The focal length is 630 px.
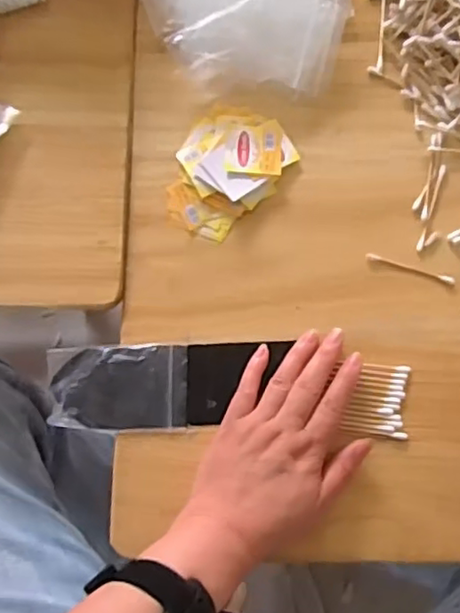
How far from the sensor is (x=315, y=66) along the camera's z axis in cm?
49.8

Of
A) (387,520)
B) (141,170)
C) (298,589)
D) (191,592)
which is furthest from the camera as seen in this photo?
(298,589)

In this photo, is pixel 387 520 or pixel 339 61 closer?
pixel 387 520

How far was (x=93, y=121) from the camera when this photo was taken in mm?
508

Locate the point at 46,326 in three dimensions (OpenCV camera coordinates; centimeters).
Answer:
(-28.9, 3.5, 103.1)

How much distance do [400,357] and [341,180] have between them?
0.146 meters

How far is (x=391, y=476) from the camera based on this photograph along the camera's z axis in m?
0.456

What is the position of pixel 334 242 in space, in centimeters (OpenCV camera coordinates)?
(8.2, -4.9, 49.0)

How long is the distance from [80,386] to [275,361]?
0.469ft

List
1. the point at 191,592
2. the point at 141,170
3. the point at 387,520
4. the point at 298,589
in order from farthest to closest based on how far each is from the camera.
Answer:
the point at 298,589, the point at 141,170, the point at 387,520, the point at 191,592

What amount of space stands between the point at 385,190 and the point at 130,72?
221mm

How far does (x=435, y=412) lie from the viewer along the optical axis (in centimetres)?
46.0

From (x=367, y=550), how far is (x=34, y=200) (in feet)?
1.200

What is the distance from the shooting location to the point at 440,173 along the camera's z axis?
49.2cm

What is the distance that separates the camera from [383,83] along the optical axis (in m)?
0.509

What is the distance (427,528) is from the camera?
0.446 metres

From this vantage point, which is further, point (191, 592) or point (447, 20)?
point (447, 20)

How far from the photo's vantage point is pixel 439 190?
1.609ft

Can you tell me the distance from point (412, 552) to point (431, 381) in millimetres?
126

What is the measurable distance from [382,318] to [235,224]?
0.133 meters

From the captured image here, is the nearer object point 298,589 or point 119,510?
point 119,510

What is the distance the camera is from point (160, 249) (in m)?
0.491

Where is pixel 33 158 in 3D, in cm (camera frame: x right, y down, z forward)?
(-15.0, -11.2, 50.6)
